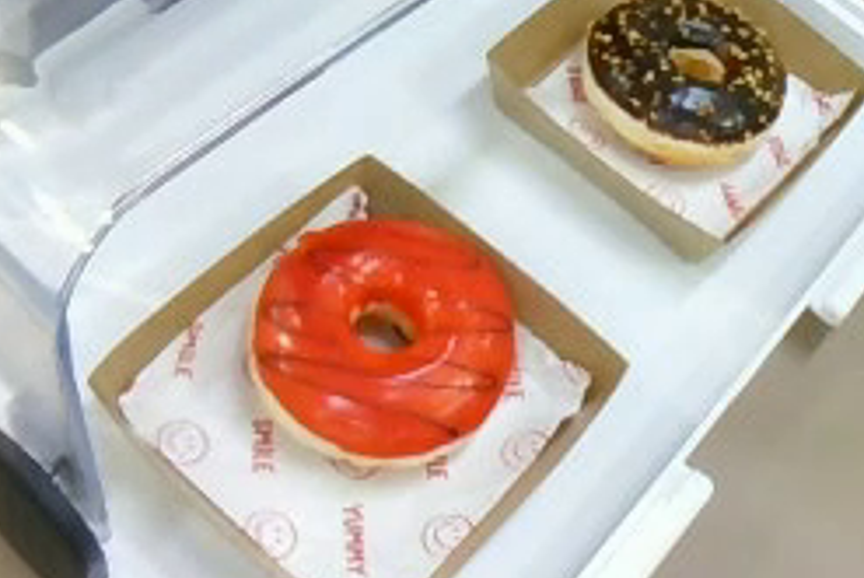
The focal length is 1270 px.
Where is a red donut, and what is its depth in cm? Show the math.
Location: (386, 320)
Opposite edges: (254, 331), (512, 351)
Size in the image = √((512 - 254)² + (351 - 331)²) = 259 px
Actual size ≈ 9.1 cm
Distance = focal length × actual size / size in the image = 1270 × 9.1 / 259 = 44.6 cm
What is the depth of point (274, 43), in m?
0.321
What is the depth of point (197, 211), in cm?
47.0
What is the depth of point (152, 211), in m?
0.465
